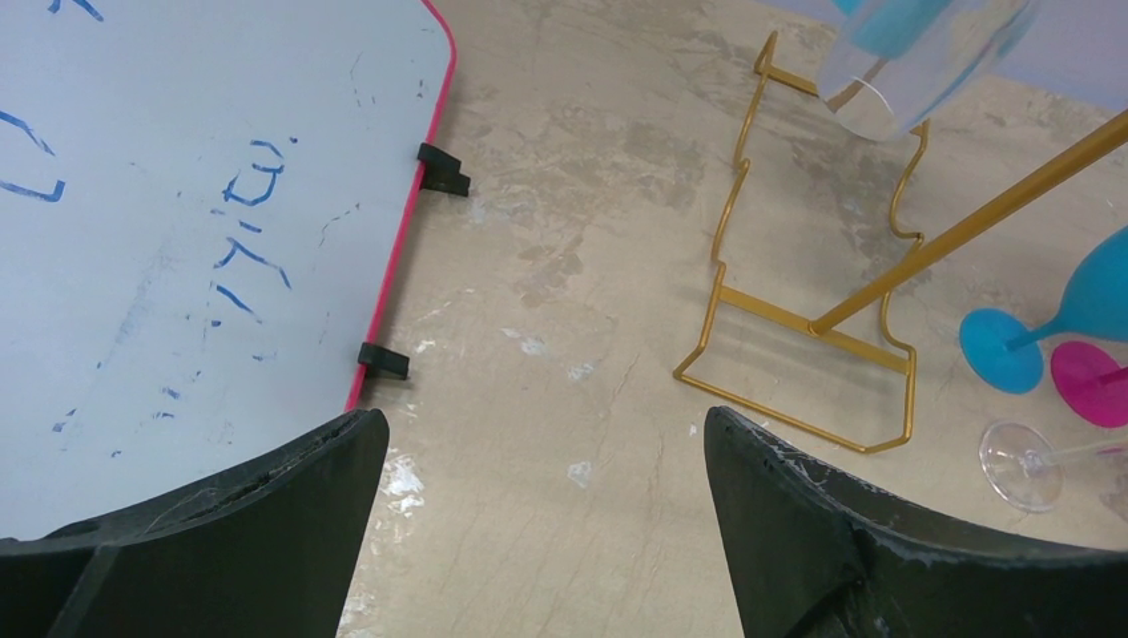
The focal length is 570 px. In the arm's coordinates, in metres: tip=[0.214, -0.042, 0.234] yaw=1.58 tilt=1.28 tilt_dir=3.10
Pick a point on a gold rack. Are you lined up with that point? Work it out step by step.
Gold rack: at (1031, 192)
Going straight down, the gripper lands at: (497, 522)
Error right in the image ≈ 0.210 m
Error up in the image ≈ 0.115 m
Image right, in the arm's axes = (cos(yaw), sin(yaw)) = (cos(1.58), sin(1.58)) = (-0.009, 1.000)
Image up, in the arm's axes = (-sin(yaw), cos(yaw)) = (-1.000, -0.009)
Move = error right · image right + error up · image up = 0.210 · (-0.009, 1.000) + 0.115 · (-1.000, -0.009) = (-0.117, 0.209) m
Target = tip + move = (0.214, -0.042) + (-0.117, 0.209) = (0.097, 0.167) m
Length of the move = √((-0.117)² + 0.209²) = 0.240 m
Lined up (within 0.02 m)? 0.240 ≥ 0.02, so no
